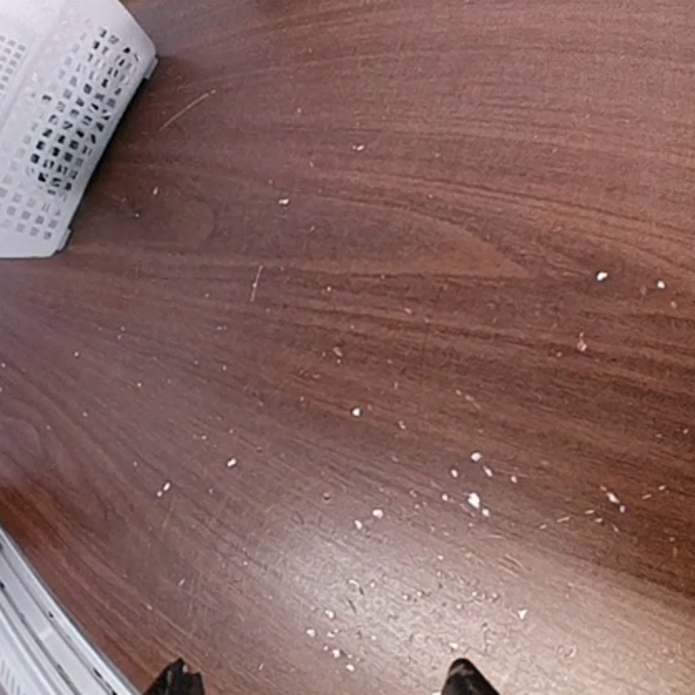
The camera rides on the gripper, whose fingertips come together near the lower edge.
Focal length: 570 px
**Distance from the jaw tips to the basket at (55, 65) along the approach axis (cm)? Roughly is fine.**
31 centimeters

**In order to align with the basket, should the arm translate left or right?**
Left

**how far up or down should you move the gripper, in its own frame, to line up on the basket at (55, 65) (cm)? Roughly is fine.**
Up 16 centimeters

